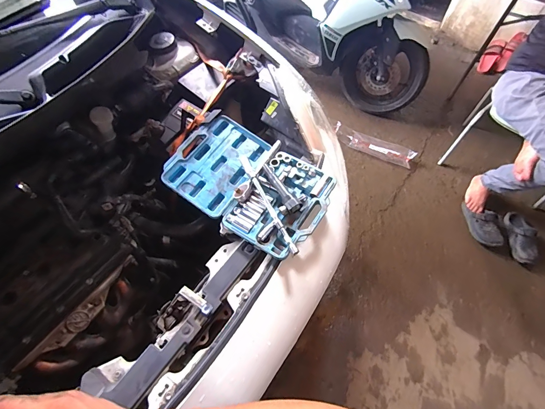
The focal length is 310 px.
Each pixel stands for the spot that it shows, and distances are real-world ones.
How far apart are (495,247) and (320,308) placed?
0.928 metres

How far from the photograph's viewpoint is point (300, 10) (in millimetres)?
1871

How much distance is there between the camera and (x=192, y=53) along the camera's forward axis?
1.017 m

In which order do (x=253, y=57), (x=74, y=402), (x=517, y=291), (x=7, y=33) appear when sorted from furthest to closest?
(x=517, y=291) → (x=253, y=57) → (x=7, y=33) → (x=74, y=402)

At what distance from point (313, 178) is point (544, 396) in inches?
53.77

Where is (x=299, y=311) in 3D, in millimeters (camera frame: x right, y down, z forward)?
(60, 238, 699)

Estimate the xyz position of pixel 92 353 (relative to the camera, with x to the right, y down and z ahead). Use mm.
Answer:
(-452, 374, 783)

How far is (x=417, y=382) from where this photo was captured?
1266 mm

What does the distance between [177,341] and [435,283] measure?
1.302 meters

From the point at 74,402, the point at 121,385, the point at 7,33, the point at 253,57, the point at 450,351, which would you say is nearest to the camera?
the point at 74,402

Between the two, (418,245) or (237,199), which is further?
(418,245)

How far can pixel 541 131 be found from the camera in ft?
4.282

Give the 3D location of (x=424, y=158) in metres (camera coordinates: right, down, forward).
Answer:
(0.903, -0.270, 1.881)

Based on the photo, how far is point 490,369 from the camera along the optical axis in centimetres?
129.6

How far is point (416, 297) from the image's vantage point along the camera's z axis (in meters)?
1.454

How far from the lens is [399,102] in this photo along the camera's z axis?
1.936 meters

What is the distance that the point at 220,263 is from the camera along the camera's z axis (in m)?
0.724

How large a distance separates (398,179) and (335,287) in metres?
0.760

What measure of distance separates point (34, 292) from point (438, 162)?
6.413 ft

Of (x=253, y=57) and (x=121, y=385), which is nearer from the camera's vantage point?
(x=121, y=385)

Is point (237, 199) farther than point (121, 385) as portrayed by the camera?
Yes

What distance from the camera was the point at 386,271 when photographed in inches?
59.67

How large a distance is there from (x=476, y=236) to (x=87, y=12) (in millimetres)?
1825
